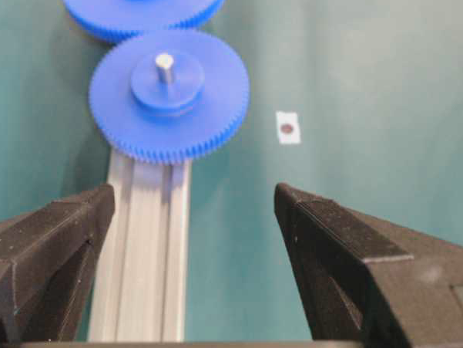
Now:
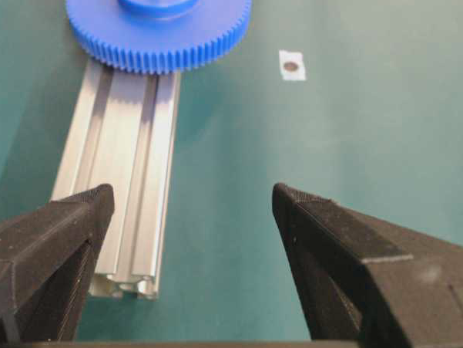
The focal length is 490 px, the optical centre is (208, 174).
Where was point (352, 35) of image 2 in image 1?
[342, 90]
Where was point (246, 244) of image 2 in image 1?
[250, 305]
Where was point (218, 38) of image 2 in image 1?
[221, 132]
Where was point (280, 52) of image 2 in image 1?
[277, 113]
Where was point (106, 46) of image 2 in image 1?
[128, 146]
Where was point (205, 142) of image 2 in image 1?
[214, 210]
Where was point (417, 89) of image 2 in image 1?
[398, 145]
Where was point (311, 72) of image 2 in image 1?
[305, 132]
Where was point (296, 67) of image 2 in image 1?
[291, 129]
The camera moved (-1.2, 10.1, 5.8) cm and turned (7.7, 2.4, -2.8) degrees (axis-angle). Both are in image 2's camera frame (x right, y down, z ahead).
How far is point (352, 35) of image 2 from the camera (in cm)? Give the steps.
In image 1: (342, 90)
Lens distortion: small
Without the rotation = (342, 90) rotated by (-7.7, -2.4, 2.8) degrees = (321, 163)
Shift in y = 163 - 35 = 128 px
Pixels from centre = 163 - 174 = -11 px
Depth = (focal length × move down - pixels from centre × move ahead) / shift = (490 × 10.1 - (-11) × 5.8) / 128 = (4949 - (-63.8)) / 128 = 5012.8 / 128 = 39.2 cm
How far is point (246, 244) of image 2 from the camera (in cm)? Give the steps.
In image 1: (250, 305)
Lens distortion: small
Without the rotation = (250, 305) rotated by (-7.7, -2.4, 2.8) degrees = (222, 380)
Shift in y = 380 - 244 = 136 px
Pixels from centre = 380 - 174 = 206 px
Depth = (focal length × move down - pixels from centre × move ahead) / shift = (490 × 10.1 - 206 × 5.8) / 136 = (4949 - 1194.8) / 136 = 3754.2 / 136 = 27.6 cm
